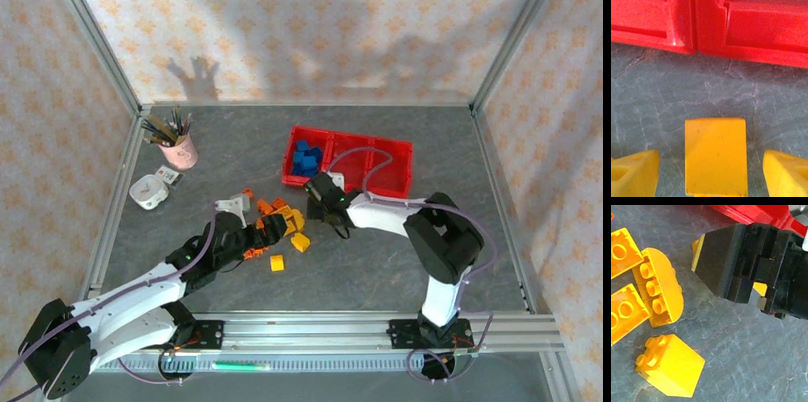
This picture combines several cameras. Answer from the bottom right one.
Edge to edge, the small yellow block at column 672, row 364 spans 5.1 cm.
